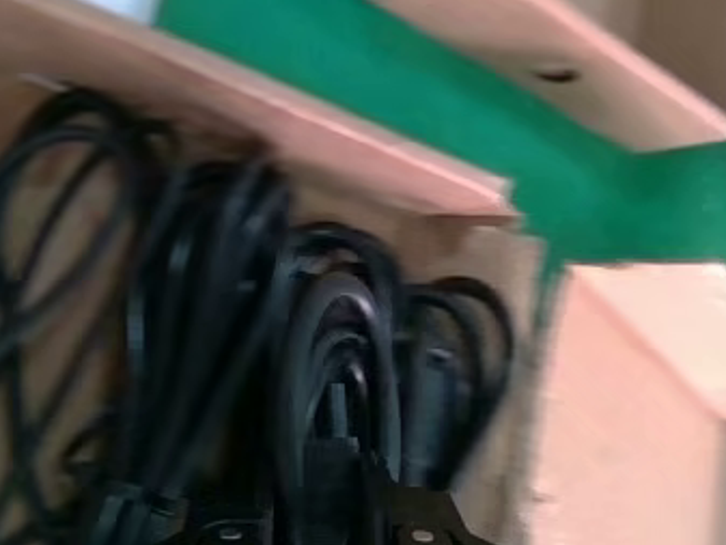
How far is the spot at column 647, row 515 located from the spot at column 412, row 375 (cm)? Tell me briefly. Around 15.7 centimetres, point to point.
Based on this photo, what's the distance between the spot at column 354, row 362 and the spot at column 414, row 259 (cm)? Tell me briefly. Best guess: 6.6 centimetres.
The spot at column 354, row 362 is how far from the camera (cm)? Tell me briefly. Maybe 25.2 centimetres.
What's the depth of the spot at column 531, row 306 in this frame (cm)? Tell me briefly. Depth: 30.0 centimetres.
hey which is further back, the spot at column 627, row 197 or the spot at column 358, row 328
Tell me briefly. The spot at column 627, row 197, by depth.
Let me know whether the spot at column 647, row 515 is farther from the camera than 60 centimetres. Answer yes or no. No
